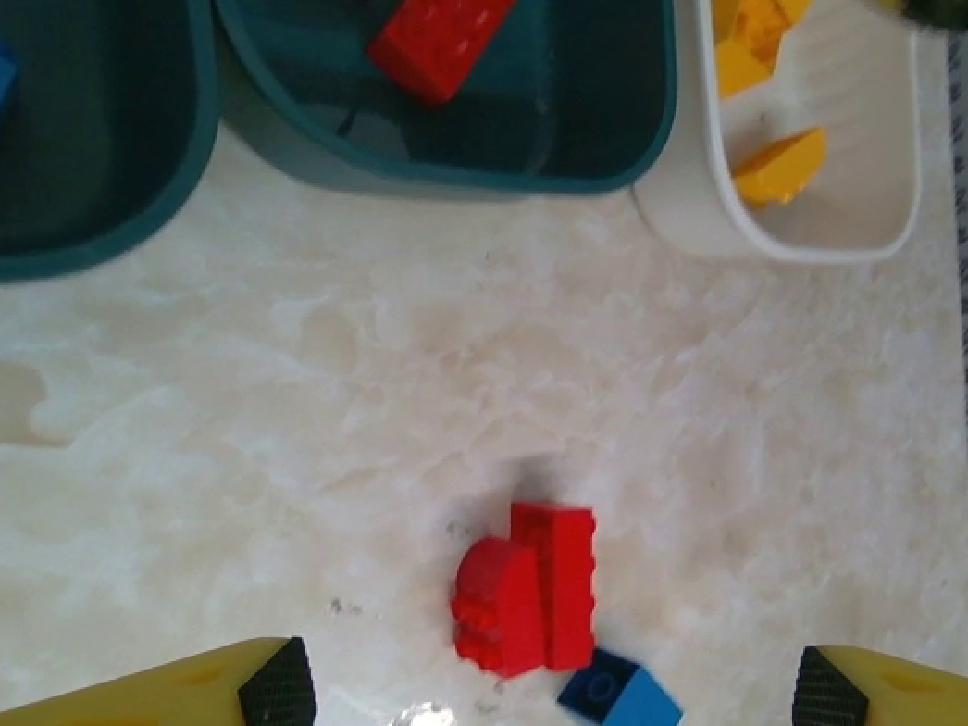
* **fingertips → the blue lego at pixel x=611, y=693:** 0.231 m
